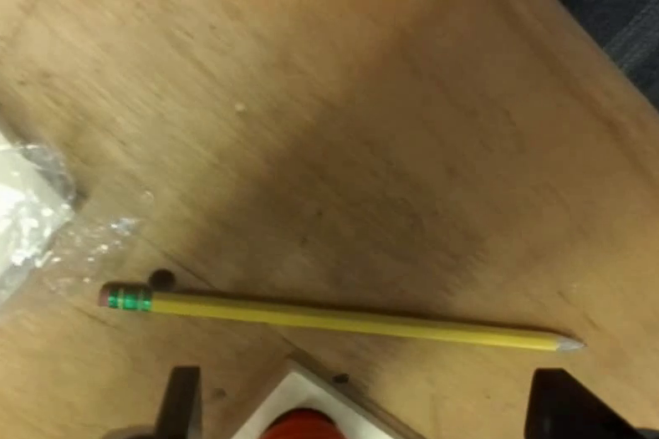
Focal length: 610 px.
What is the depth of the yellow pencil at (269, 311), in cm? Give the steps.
Physical span ≈ 18.3 cm
Edge pixels: (100, 294), (583, 344)
Span in the image = √((583 − 100)² + (344 − 294)²) = 486 px
Depth = focal length × physical span ÷ span in the image = 610 × 18.3 ÷ 486 = 23.0 cm
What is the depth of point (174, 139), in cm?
20.0
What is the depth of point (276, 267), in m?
0.219
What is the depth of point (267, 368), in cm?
23.3
